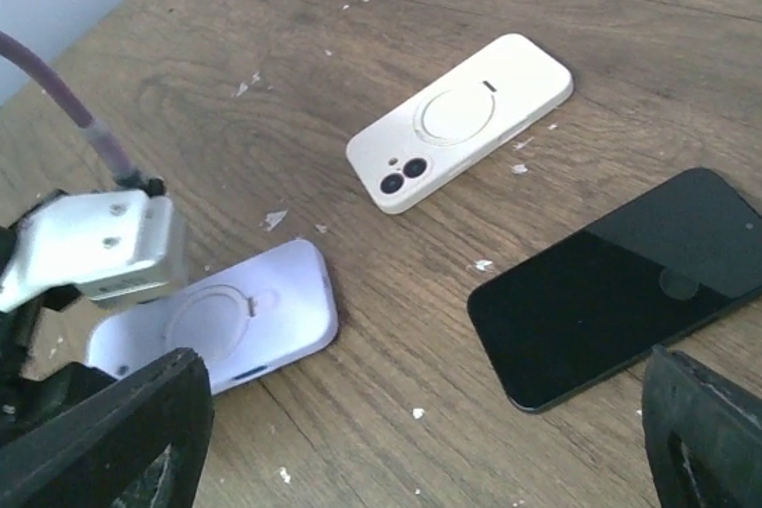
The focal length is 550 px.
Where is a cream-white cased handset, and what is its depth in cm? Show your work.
Location: (461, 122)
Endpoints: (365, 184), (550, 57)
Size in pixels = √((550 − 365)² + (184 − 57)²) = 224 px
Real size ≈ 14.9 cm
Depth = focal length × real size ÷ size in pixels = 550 × 14.9 ÷ 224 = 36.6 cm
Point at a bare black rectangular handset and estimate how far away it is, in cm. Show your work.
Location: (632, 286)
Endpoints: (489, 358), (759, 214)
Size in pixels = √((759 − 489)² + (358 − 214)²) = 306 px
Real size ≈ 14.7 cm
Depth = focal length × real size ÷ size in pixels = 550 × 14.7 ÷ 306 = 26.4 cm
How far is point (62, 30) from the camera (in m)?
0.72
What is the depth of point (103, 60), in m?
0.63
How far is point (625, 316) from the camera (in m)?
0.26
